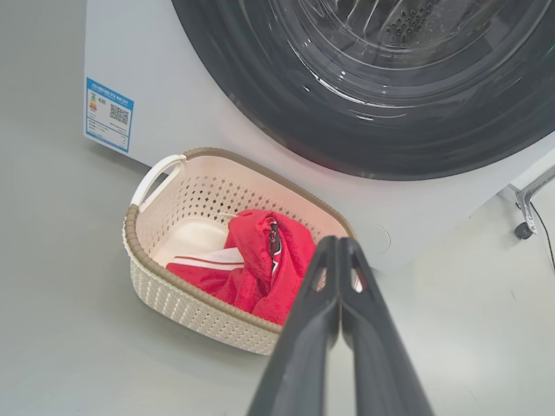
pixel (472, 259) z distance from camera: 33.4 inches
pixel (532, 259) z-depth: 39.0 inches
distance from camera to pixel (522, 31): 12.1 inches
